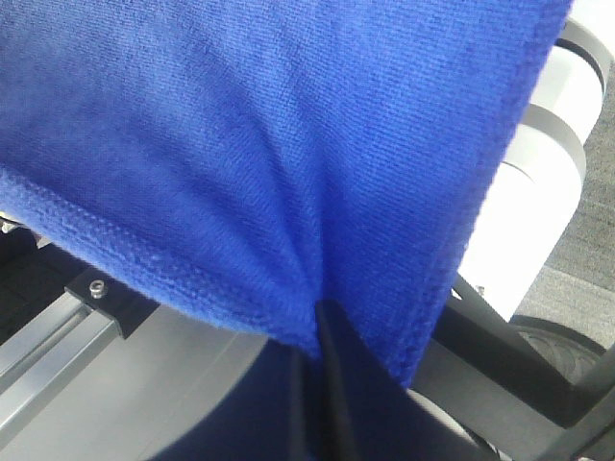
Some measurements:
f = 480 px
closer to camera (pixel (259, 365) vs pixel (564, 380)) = pixel (259, 365)
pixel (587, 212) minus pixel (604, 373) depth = 68.0 centimeters
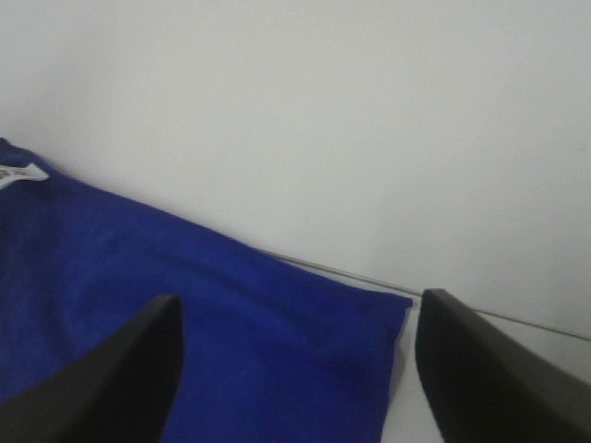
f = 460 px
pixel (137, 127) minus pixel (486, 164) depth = 5.2 centimeters
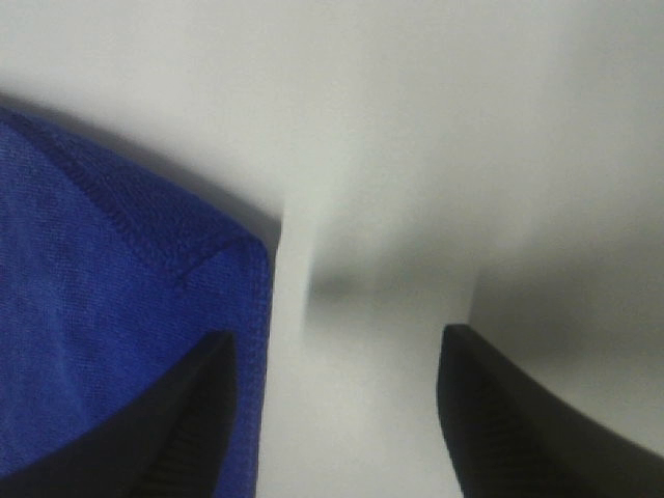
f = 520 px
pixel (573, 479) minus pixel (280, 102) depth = -8.5 centimeters
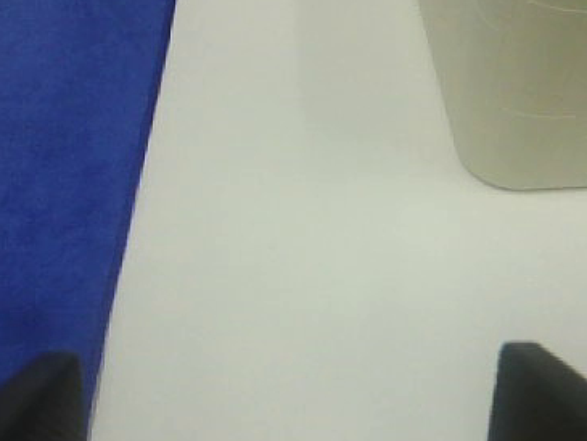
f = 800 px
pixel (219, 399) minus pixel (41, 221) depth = -6.4 centimeters
